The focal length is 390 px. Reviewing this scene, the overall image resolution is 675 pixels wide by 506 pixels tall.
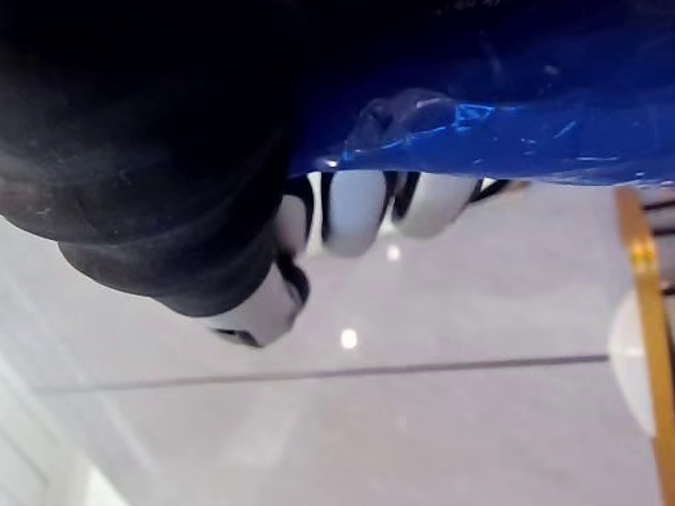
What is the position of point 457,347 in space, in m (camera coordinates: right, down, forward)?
(0.165, 0.131, 0.551)

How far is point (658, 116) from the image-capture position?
6.5 cm

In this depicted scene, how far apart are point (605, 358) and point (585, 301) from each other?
0.08 metres

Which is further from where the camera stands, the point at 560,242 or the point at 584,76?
the point at 560,242

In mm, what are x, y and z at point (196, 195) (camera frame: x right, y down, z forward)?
(-25, -10, 67)

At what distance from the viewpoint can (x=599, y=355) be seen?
19.34 inches

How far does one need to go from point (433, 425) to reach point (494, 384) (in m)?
0.12

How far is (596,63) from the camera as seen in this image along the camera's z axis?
6.4 centimetres

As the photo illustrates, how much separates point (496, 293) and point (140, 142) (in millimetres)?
501

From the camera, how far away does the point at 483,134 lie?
73 mm

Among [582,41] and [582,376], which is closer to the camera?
[582,41]

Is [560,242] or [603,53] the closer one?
[603,53]

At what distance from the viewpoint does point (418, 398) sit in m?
0.60

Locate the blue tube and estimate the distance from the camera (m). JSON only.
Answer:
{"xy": [556, 101], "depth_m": 0.069}

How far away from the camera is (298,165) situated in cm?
8.5

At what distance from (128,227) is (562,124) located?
0.08 m

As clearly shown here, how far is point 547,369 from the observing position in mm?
522

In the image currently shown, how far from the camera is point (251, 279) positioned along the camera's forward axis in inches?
3.60
